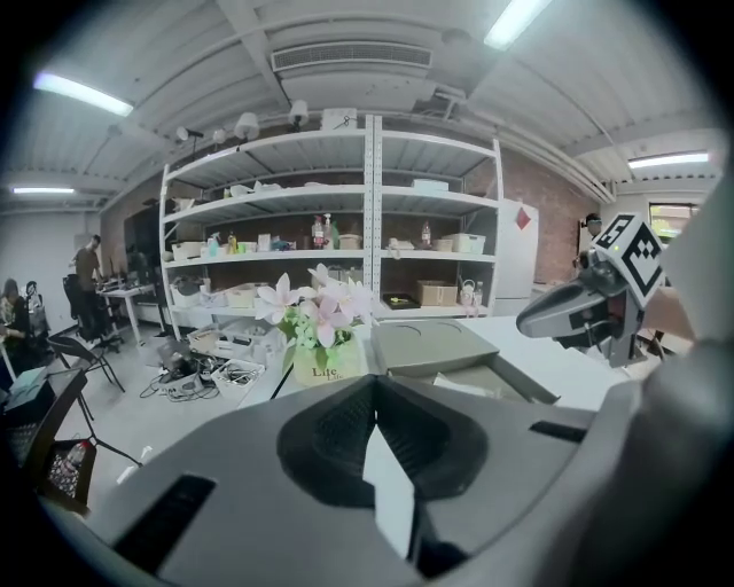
(1) How much distance separates the camera from the spot at (314, 384)? No need to be exact.
Solution: ~10 in
(2) I'm trying to figure out how much farther back the spot at (479, 170) is than the spot at (491, 302). Any idea? No need to be exact.
Solution: ~14 in
(3) i need the depth for the lid near (430, 338)
No need to be exact.
Solution: ~14 in
